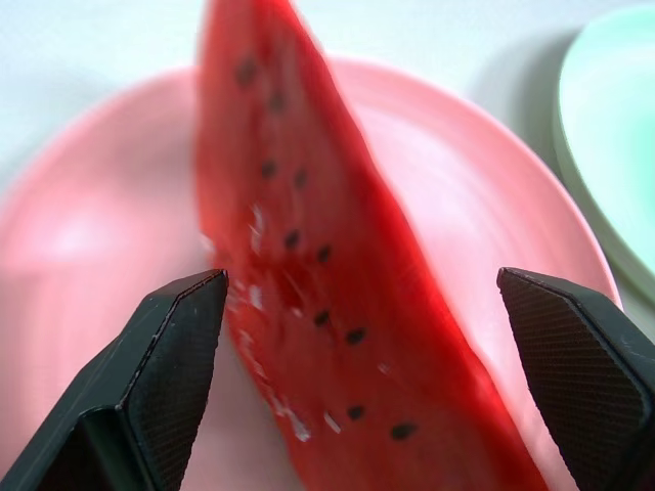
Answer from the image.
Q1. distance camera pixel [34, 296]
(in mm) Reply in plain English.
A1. The range from the camera to pixel [34, 296] is 122 millimetres.

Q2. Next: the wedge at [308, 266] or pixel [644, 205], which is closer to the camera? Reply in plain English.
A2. Between the wedge at [308, 266] and pixel [644, 205], the one that comes first in depth is the wedge at [308, 266].

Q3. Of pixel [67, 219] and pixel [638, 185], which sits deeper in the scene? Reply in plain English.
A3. Of pixel [67, 219] and pixel [638, 185], the one farther from the camera is pixel [638, 185].

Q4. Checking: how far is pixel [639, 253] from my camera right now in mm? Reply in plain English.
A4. Along the camera's viewing axis, pixel [639, 253] is 152 millimetres out.

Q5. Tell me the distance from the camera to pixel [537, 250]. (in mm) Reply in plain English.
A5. The z-distance from the camera to pixel [537, 250] is 159 millimetres.

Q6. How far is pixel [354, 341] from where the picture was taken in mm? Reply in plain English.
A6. The photo places pixel [354, 341] at a depth of 87 millimetres.

